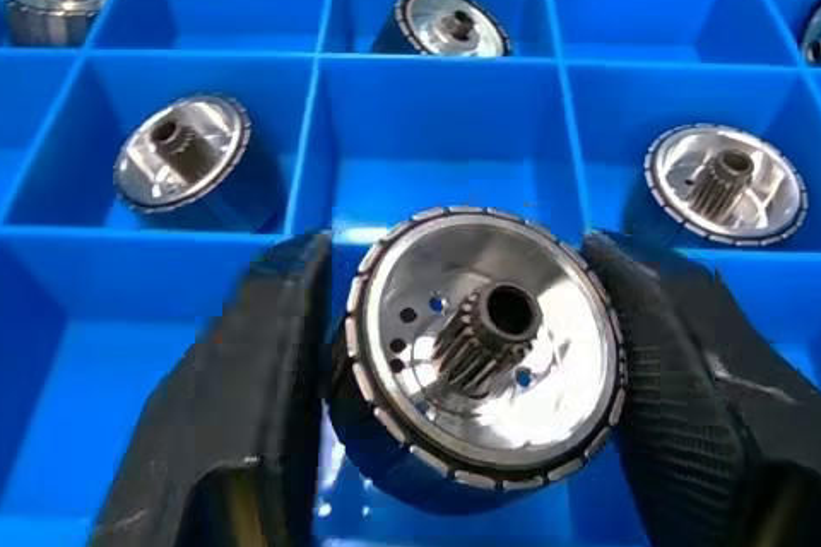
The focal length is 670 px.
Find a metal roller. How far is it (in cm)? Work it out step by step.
Location: (476, 383)
Edge pixels: (334, 359), (623, 359)
Size in pixels = 623 - 334 = 289 px
True size ≈ 3.3 cm
Distance = focal length · true size / size in pixels = 670 · 3.3 / 289 = 7.7 cm
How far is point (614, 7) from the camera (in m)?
0.187
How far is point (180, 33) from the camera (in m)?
0.197
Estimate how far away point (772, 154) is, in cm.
14.4
